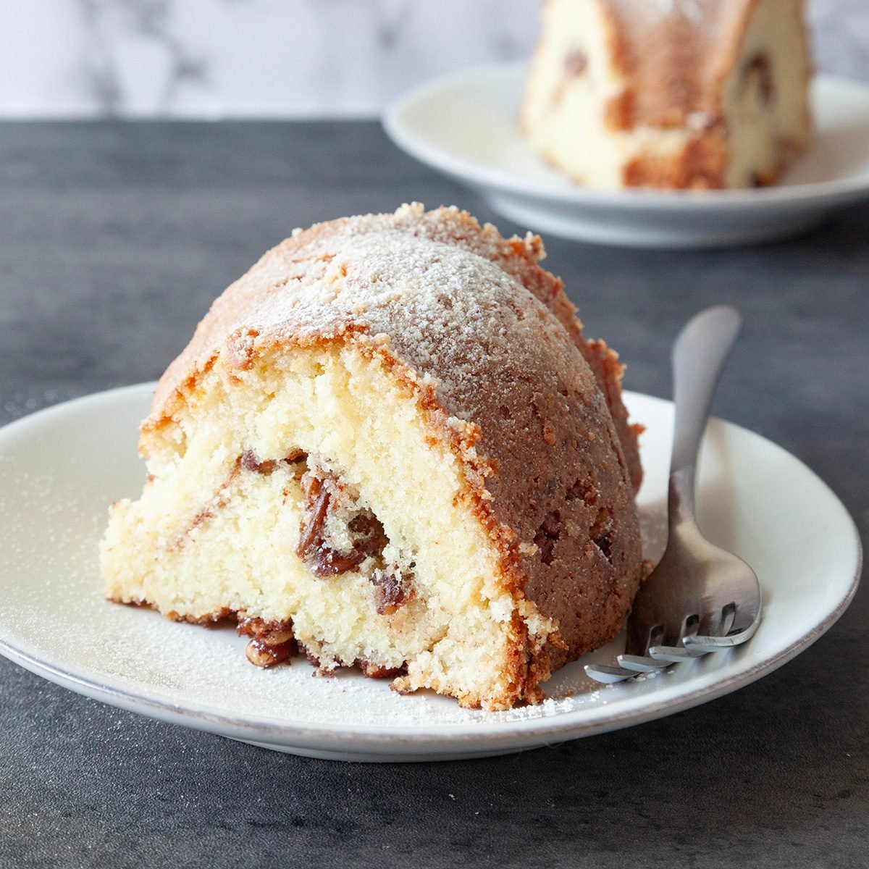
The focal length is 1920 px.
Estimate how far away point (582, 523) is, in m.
0.363
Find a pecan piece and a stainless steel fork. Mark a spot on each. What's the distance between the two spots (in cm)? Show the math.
Pecan piece: at (318, 518), depth ~ 35.8 cm
Stainless steel fork: at (690, 564), depth ~ 38.1 cm
Difference in the image plane ~ 7.3 cm
Depth difference = 38.1 - 35.8 = 2.3 cm
Distance = sqrt(difference in the image plane**2 + depth difference**2) = sqrt(7.3**2 + 2.3**2) = 7.7 cm
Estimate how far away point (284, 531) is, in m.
0.366
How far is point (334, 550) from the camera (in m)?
0.360
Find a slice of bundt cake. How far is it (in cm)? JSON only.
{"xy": [392, 466], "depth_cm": 35.2}
